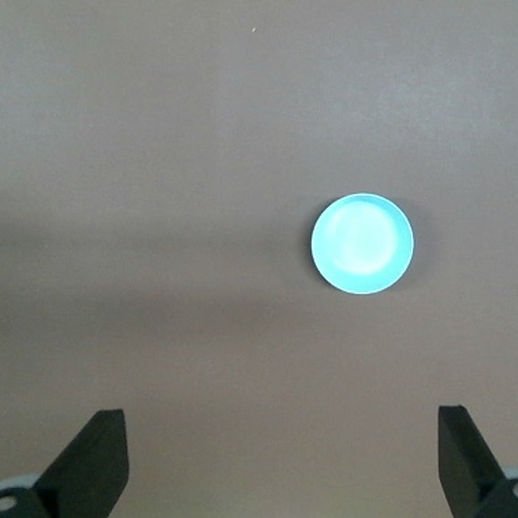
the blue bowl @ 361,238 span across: 121 millimeters
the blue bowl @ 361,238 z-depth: 649 millimeters
